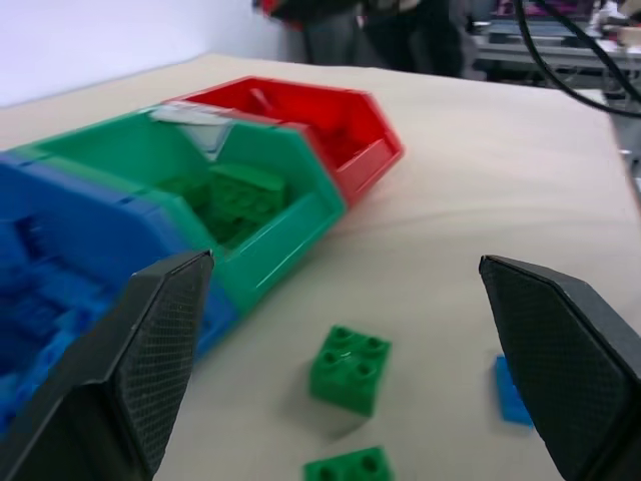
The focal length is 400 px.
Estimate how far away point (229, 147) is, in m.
0.28
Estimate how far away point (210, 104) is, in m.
0.34
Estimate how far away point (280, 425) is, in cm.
16.9
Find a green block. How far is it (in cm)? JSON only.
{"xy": [348, 368], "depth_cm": 17.8}
